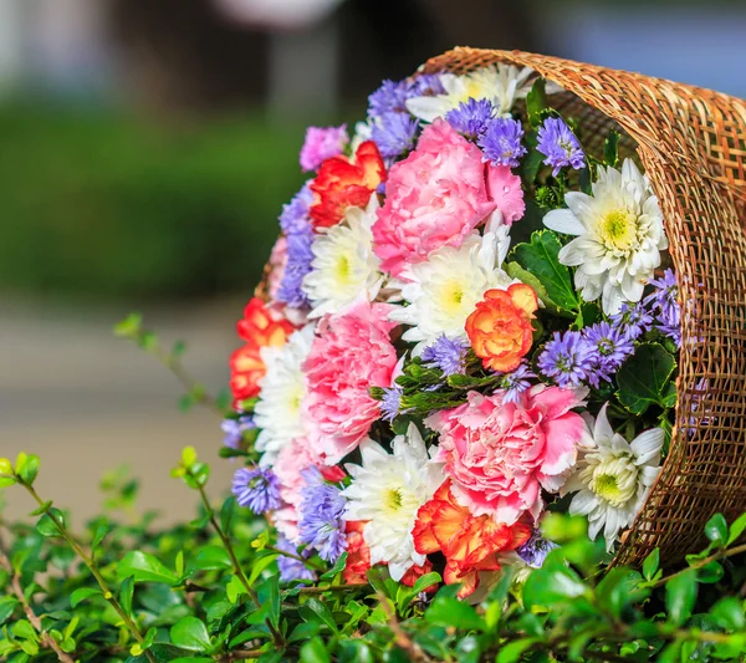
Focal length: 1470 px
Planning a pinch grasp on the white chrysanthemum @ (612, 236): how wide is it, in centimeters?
6.1 cm
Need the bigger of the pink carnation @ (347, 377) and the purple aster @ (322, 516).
The pink carnation
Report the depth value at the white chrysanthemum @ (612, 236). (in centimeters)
57.7 cm
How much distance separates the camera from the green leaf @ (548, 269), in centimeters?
58.5 cm
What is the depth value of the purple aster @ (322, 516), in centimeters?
60.8 cm
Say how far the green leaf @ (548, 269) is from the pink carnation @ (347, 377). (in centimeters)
9.5 cm
